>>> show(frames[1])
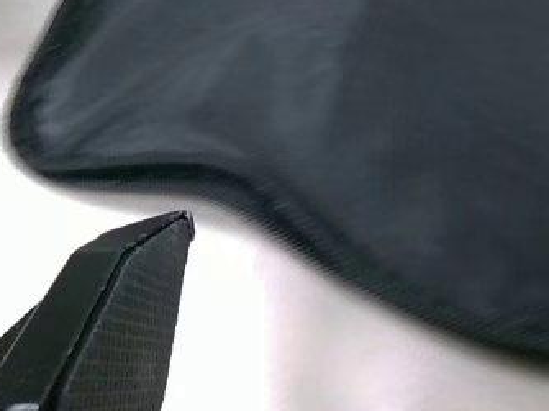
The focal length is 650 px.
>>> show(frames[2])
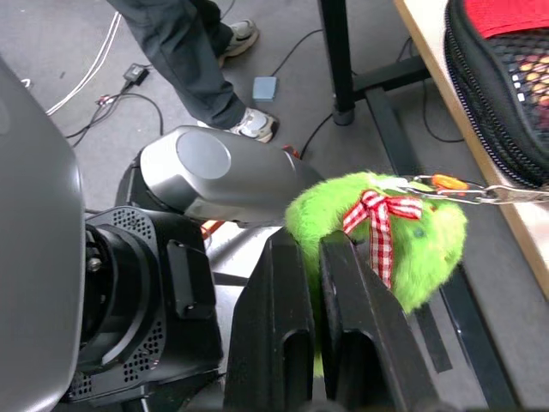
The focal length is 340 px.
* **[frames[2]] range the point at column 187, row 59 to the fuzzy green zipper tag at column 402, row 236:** 86.0 cm.
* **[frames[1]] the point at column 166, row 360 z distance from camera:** 9.4 cm.
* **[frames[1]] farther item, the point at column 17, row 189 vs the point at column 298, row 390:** The point at column 17, row 189.
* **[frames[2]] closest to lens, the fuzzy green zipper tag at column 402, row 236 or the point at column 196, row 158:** The fuzzy green zipper tag at column 402, row 236.
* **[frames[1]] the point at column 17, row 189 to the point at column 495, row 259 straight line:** 14.5 cm.
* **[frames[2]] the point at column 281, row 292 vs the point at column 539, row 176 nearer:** The point at column 281, row 292.
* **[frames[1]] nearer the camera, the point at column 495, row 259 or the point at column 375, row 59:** The point at column 495, row 259.
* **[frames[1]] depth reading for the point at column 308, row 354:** 15.8 cm.
